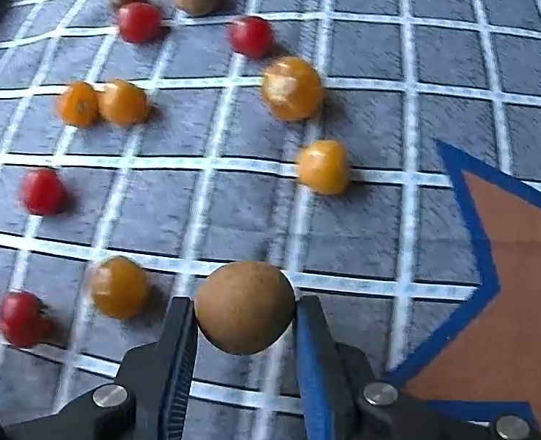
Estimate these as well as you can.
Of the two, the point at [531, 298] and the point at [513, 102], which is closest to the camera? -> The point at [531, 298]
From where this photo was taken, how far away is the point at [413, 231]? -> About 15.4cm
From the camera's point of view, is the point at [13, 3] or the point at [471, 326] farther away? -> The point at [13, 3]
